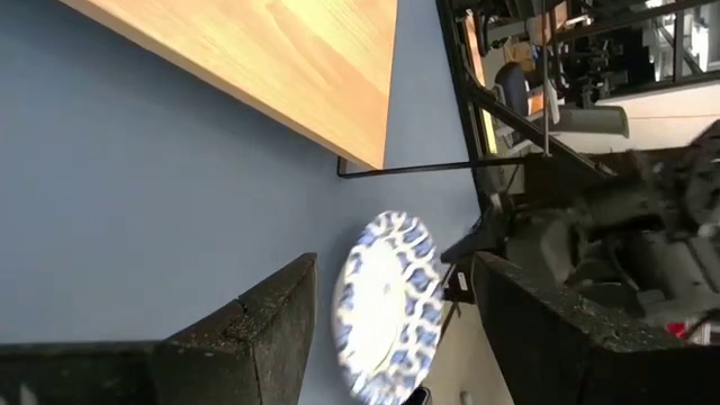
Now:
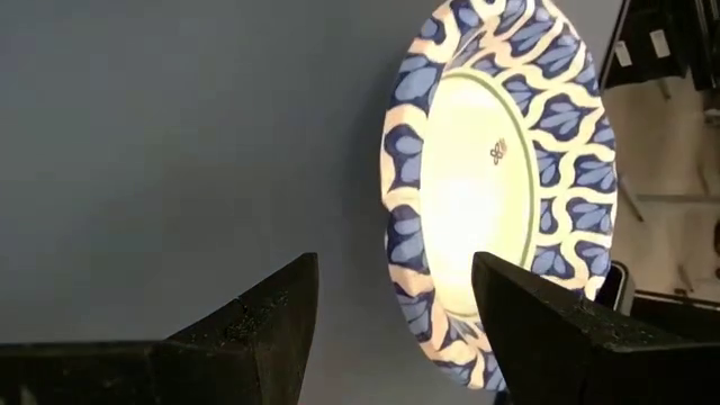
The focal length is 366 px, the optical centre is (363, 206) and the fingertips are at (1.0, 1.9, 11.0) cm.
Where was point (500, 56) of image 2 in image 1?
[397, 240]
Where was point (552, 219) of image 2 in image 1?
[407, 335]
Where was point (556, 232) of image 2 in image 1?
[407, 342]
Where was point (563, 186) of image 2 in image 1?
[416, 317]
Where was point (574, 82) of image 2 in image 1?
[428, 263]
